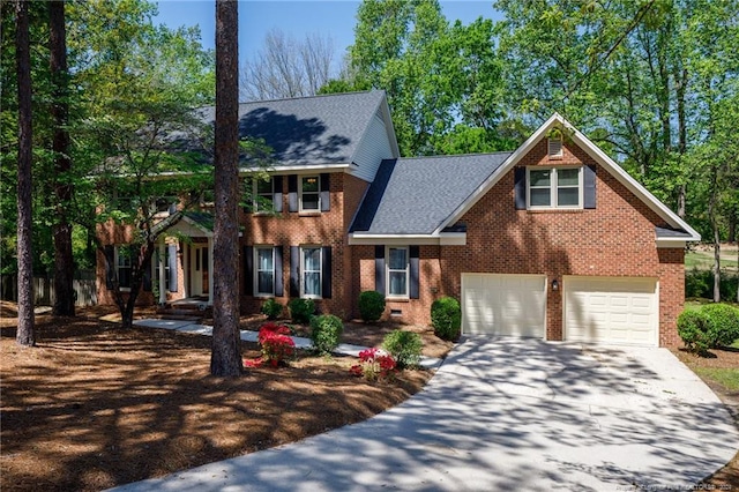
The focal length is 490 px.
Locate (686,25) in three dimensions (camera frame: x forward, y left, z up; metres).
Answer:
(26.06, -16.71, 11.59)

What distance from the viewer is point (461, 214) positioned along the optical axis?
52.5ft

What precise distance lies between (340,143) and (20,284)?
1107cm

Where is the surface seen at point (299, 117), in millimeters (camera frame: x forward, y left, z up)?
(20719, 2927, 5395)

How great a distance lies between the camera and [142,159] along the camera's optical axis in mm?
14336

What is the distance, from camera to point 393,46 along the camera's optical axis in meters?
40.1

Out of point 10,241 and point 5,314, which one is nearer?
point 5,314

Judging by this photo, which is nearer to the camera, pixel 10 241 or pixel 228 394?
pixel 228 394

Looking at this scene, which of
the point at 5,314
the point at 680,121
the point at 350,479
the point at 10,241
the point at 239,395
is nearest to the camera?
the point at 350,479

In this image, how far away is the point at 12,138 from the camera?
53.0 ft

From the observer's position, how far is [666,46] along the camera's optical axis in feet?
86.9

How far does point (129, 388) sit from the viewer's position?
888 centimetres

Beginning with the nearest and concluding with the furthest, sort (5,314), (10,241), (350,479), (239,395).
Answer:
1. (350,479)
2. (239,395)
3. (5,314)
4. (10,241)

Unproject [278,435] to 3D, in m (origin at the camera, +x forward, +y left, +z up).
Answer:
(7.00, 1.28, -2.69)

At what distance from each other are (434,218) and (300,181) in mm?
5086

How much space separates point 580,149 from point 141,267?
534 inches

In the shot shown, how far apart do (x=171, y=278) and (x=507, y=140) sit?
22.3 metres

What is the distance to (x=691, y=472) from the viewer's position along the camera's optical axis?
651cm

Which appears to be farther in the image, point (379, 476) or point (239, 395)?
point (239, 395)

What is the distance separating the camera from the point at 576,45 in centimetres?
2812

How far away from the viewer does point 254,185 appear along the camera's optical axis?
18.7 metres

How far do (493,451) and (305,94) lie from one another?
36942mm

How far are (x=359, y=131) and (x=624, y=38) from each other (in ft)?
43.8
